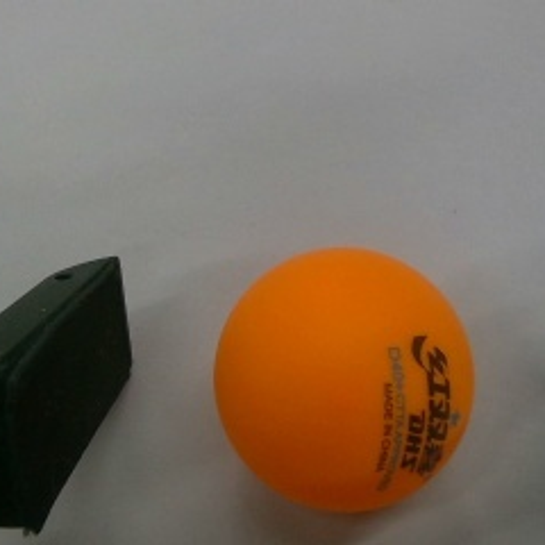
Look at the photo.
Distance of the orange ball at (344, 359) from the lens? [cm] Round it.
6 centimeters.
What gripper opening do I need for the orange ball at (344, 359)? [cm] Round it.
4 centimeters.
